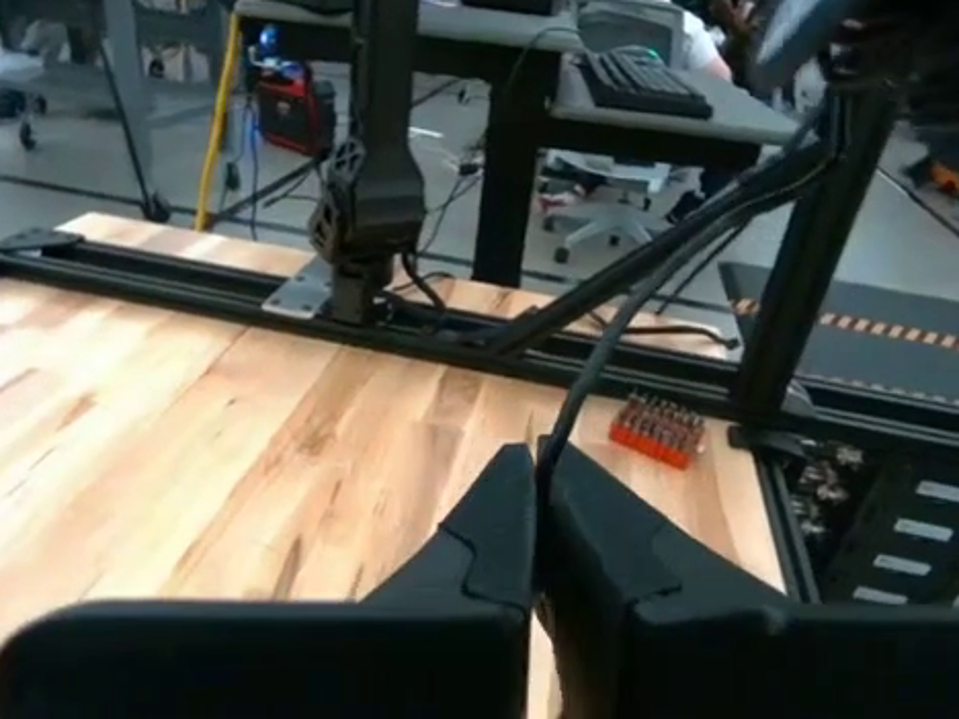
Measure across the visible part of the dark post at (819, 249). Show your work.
True size ≈ 4.2 cm
Edge pixels: (783, 237), (839, 256)
Apparent size = √((839 − 783)² + (256 − 237)²) = 59 px
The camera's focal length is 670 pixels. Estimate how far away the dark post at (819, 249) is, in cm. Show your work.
Distance = focal length × true size ÷ apparent size = 670 × 4.2 ÷ 59 = 47.7 cm
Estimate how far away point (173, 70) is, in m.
3.043
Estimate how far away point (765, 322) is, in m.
0.530
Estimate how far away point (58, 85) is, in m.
2.948
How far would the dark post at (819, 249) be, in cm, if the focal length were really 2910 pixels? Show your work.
Distance = focal length × true size ÷ apparent size = 2910 × 4.2 ÷ 59 = 207.2 cm
